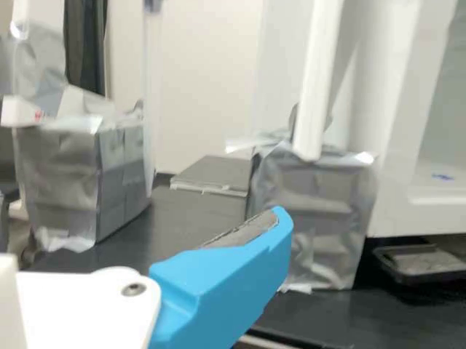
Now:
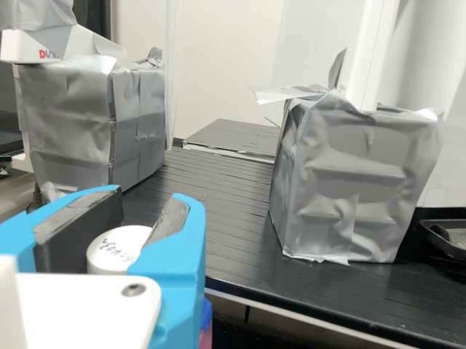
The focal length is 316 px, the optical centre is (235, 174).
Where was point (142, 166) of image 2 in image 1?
[128, 208]
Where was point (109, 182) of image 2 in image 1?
[97, 226]
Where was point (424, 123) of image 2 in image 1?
[360, 166]
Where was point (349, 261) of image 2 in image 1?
[312, 289]
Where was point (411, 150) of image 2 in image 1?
[354, 189]
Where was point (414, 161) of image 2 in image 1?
[357, 198]
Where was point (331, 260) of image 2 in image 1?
[294, 290]
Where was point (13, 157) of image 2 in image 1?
[10, 205]
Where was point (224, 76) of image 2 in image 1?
[212, 114]
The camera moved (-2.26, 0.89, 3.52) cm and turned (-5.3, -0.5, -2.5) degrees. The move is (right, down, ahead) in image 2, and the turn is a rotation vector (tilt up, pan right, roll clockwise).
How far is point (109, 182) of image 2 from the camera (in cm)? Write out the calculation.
In image 1: (97, 226)
Lens distortion: small
With the camera's turn undone = (97, 226) rotated by (5.3, 0.5, 2.5) degrees = (100, 190)
Parallax in x = 100 - 109 = -9 px, too small to triangulate
Depth ≈ 28.3 cm
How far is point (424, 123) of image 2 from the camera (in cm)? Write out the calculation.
In image 1: (360, 166)
Lens distortion: small
With the camera's turn undone = (360, 166) rotated by (5.3, 0.5, 2.5) degrees = (365, 142)
Parallax in x = 365 - 424 = -59 px
Pixels from centre = 365 - 235 = 130 px
Depth = (focal length × move right - pixels from centre × move ahead) / parallax = (316 × (-2.26) - 130 × 3.52) / (-59) = (-714.16 - 457.6) / (-59) = -1171.76 / (-59) = 19.9 cm
